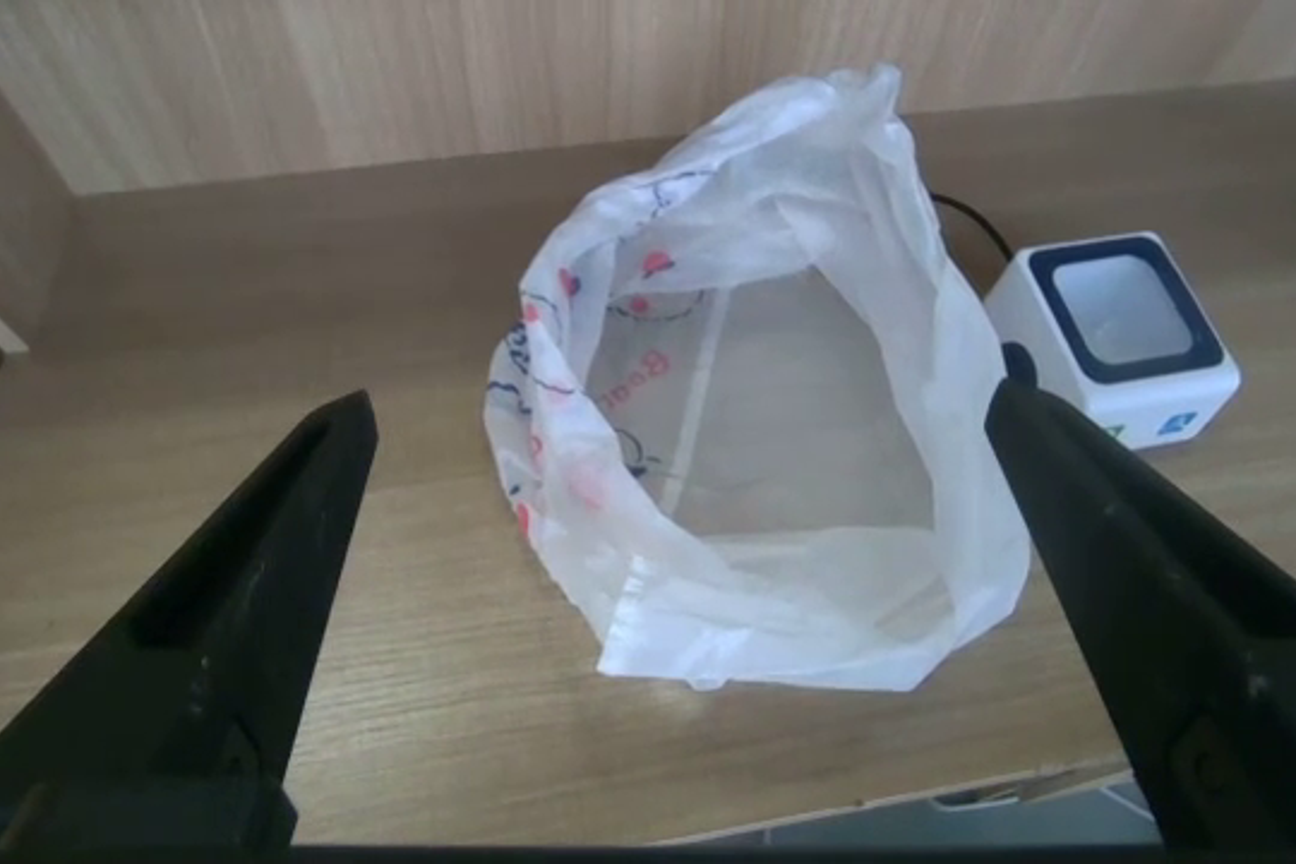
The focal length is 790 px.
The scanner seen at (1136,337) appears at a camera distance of 41.5 cm.
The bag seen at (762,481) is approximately 24.0 cm in width.
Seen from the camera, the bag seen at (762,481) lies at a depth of 42.6 cm.
